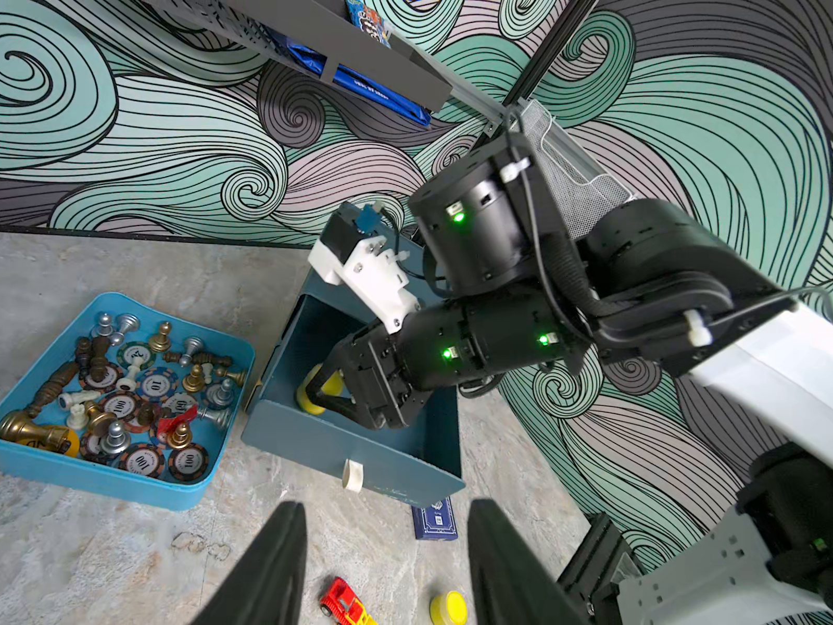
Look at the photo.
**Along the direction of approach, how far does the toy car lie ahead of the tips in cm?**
13.7 cm

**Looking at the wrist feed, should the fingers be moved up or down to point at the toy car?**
Down

